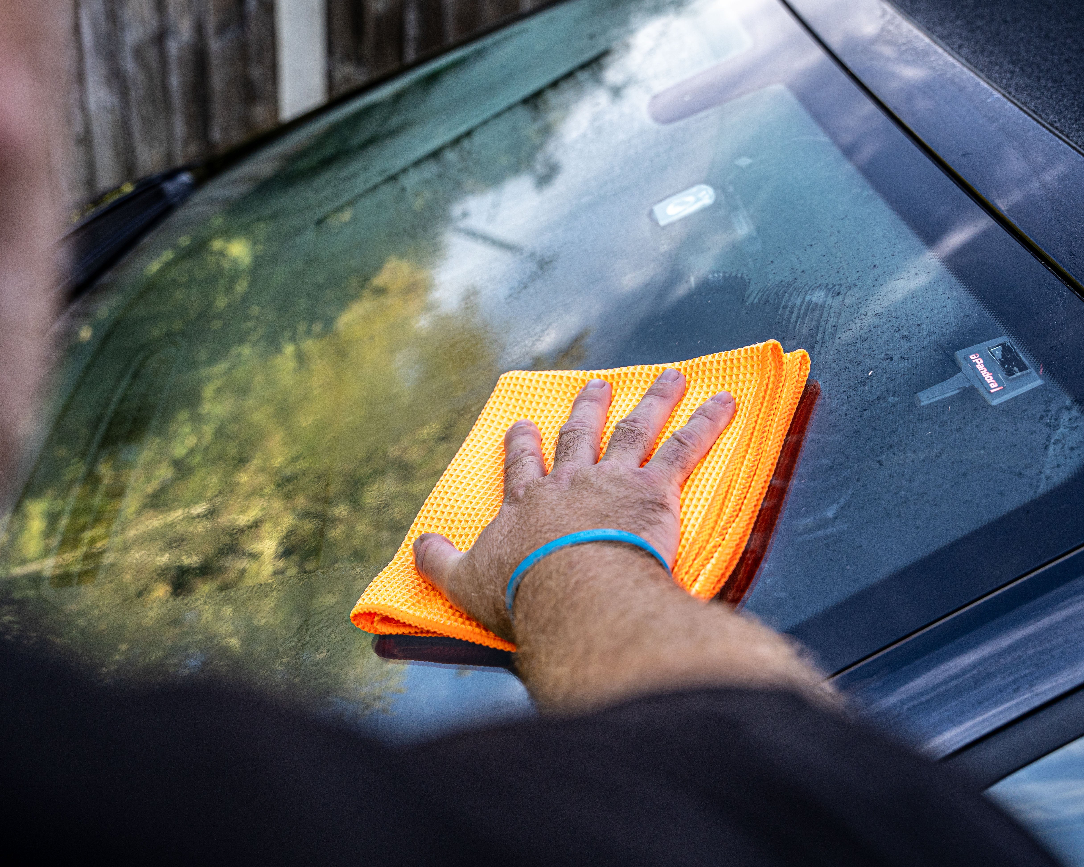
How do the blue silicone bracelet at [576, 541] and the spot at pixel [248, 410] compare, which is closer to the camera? The closer one is the blue silicone bracelet at [576, 541].
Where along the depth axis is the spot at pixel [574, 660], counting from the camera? The spot at pixel [574, 660] sits about 464 mm away.
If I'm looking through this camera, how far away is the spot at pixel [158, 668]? Close to 615 mm.
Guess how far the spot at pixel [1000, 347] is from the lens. Roughly 536 mm.
